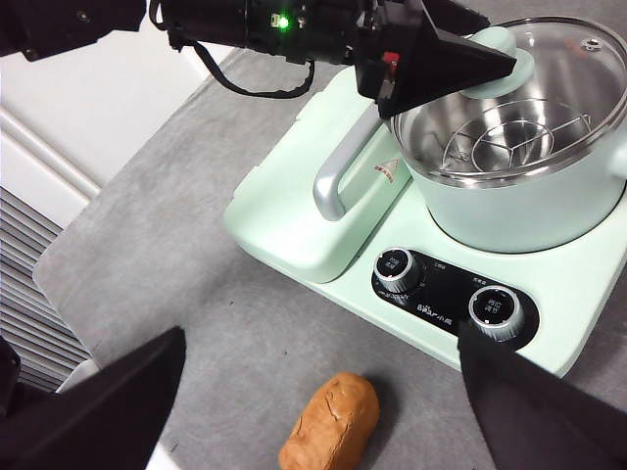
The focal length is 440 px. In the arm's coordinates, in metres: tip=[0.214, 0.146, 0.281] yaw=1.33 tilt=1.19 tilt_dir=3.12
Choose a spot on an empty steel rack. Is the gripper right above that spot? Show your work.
Empty steel rack: at (505, 136)
Going straight down, the gripper lands: below the image
Offset right in the image ≈ 0.084 m
Offset up in the image ≈ 0.221 m
Image right, in the arm's axes = (cos(yaw), sin(yaw)) = (cos(1.33), sin(1.33)) = (0.238, 0.971)
Image up, in the arm's axes = (-sin(yaw), cos(yaw)) = (-0.971, 0.238)
Move = offset right × image right + offset up × image up = 0.084 × (0.238, 0.971) + 0.221 × (-0.971, 0.238) = (-0.195, 0.134) m
New position = tip + move = (0.214, 0.146) + (-0.195, 0.134) = (0.019, 0.280) m
Distance to move = √((-0.195)² + 0.134²) = 0.237 m
Lined up (within 0.02 m)? 0.237 ≥ 0.02, so no
